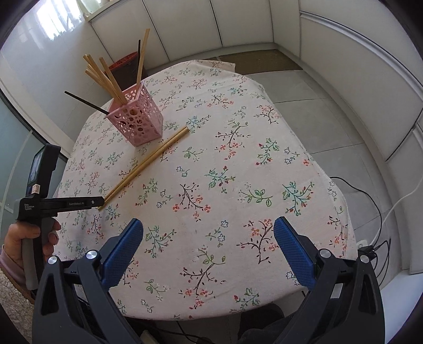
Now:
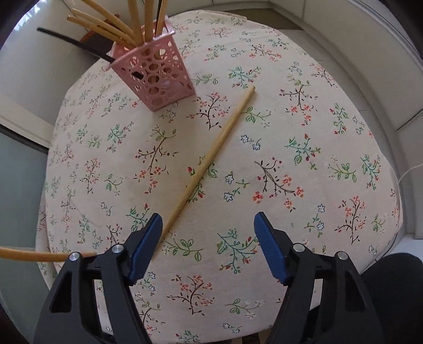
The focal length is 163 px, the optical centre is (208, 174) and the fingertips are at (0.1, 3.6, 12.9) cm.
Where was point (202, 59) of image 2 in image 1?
[175, 110]
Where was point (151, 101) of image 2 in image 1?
[133, 140]
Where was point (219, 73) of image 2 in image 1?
[180, 121]
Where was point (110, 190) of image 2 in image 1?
[101, 193]
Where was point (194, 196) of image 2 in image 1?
[141, 202]
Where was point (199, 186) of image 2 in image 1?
[145, 196]
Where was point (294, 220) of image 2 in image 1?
[198, 228]
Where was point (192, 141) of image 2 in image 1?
[149, 168]
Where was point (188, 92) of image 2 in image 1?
[156, 136]
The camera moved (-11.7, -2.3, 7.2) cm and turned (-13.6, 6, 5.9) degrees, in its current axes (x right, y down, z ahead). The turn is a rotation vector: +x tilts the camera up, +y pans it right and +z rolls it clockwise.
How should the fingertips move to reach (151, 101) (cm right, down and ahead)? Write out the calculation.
Same point in image 1: (133, 140)
Lens distortion: too large to triangulate
Depth by eye ≈ 18.8 cm
Right of the camera ≈ -7.5 cm
Down from the camera ≈ -9.6 cm
Offset = (right, down, depth) - fingertips = (-7.5, -9.6, 18.8) - (0.1, 3.6, 12.9) = (-7.6, -13.2, 5.9) cm
If I closed now, would that point be between the fingertips? no
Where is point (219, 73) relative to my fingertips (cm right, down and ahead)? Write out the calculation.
Same point in image 1: (180, 121)
Lens distortion: large, but it has little effect on this depth
Corrected for the turn = (180, 121) rotated by (13.6, -6, -5.9) degrees = (149, 76)
Shift in x = 149 - 219 = -70 px
Pixels from centre = 149 - 208 = -59 px
Depth = (focal length * move right - pixels from centre * move ahead) / shift = (163 * (-11.7) - (-59) * 7.2) / (-70) = (-1907.1 - (-424.8)) / (-70) = -1482.3 / (-70) = 21.2 cm
Right of the camera ≈ 1.6 cm
Down from the camera ≈ -15.3 cm
Offset = (right, down, depth) - fingertips = (1.6, -15.3, 21.2) - (0.1, 3.6, 12.9) = (1.5, -18.9, 8.3) cm
If I closed now, would that point be between the fingertips? no
